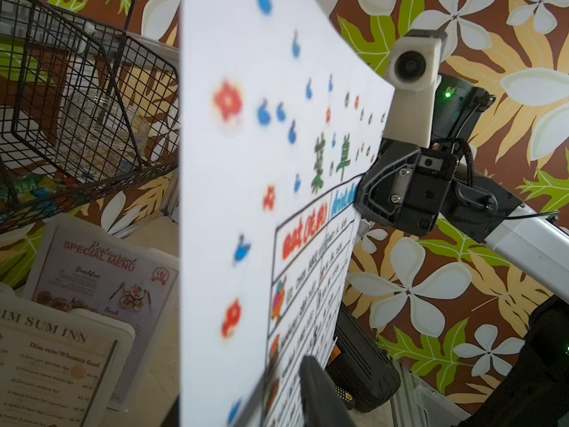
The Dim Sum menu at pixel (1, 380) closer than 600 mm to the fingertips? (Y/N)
Y.
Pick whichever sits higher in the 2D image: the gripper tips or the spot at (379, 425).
The gripper tips.
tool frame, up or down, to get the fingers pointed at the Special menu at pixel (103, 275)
Down.
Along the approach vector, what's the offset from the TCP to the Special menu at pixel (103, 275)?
21.7 cm.
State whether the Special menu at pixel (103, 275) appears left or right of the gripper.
Left.
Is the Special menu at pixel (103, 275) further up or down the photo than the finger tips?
Up.
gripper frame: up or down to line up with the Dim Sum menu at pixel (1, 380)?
Down.
